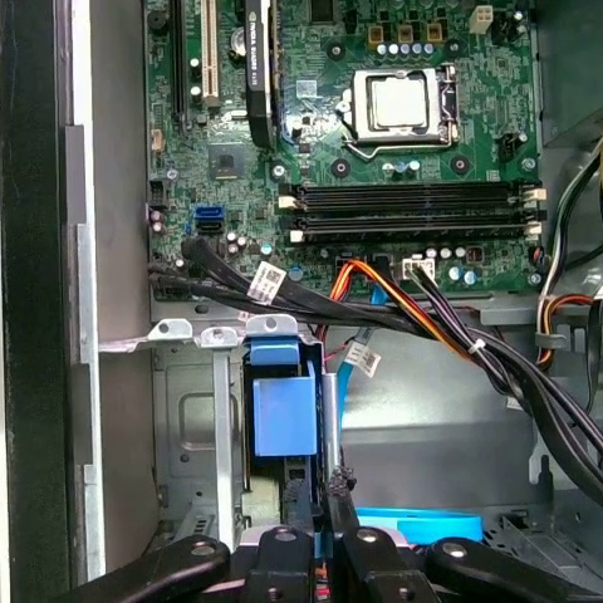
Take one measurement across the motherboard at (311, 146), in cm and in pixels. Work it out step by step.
True size ≈ 24.5 cm
Edge pixels: (148, 146), (537, 146)
Apparent size = 537 − 148 = 389 px
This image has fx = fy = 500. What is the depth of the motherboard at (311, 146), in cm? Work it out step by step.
Depth = focal length × true size ÷ apparent size = 500 × 24.5 ÷ 389 = 31.5 cm
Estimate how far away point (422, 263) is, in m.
0.29
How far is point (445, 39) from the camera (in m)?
0.31
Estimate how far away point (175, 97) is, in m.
0.30
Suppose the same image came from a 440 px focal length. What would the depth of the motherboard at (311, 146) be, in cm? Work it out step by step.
Depth = focal length × true size ÷ apparent size = 440 × 24.5 ÷ 389 = 27.7 cm
